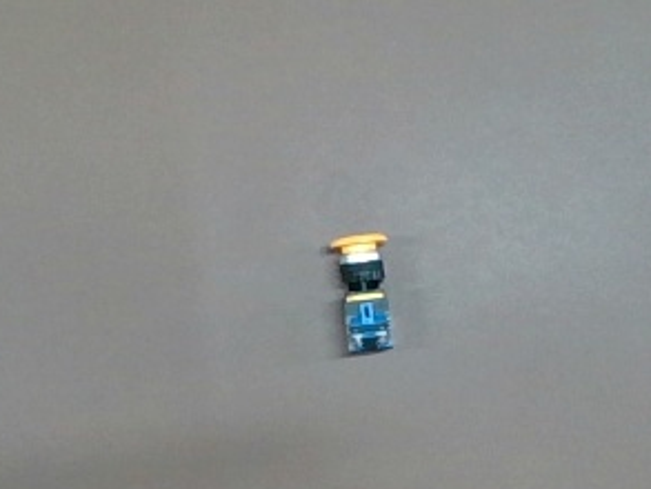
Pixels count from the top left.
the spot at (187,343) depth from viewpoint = 59.8cm
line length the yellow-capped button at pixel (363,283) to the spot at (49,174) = 23.3cm
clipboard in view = false
